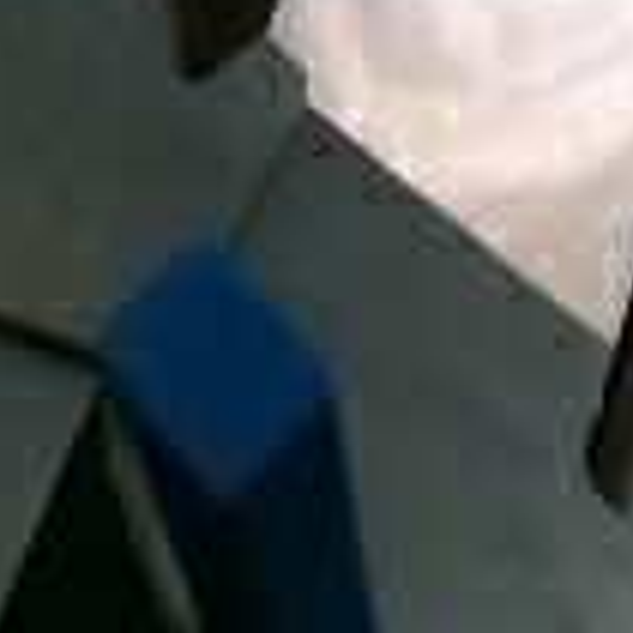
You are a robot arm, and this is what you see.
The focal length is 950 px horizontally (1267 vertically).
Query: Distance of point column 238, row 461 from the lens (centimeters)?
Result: roughly 11.8cm
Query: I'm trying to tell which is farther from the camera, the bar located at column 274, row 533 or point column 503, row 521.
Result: point column 503, row 521
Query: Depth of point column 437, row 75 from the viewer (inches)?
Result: roughly 27.9in
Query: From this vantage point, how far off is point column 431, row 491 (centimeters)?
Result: roughly 45.0cm
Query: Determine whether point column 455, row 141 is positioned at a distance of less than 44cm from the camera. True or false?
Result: false
